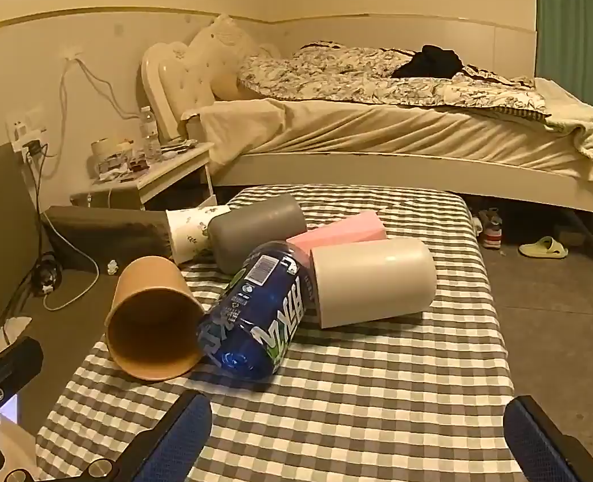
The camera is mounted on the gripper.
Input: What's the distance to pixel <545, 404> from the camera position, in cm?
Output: 65.2 cm
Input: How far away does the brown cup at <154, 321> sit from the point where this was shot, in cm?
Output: 32.8 cm
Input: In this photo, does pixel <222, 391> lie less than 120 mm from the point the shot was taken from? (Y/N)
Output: N
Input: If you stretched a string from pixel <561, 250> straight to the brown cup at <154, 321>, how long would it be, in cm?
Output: 155.0 cm
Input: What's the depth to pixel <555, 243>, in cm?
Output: 123.0 cm
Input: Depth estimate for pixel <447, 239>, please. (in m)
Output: 0.420 m
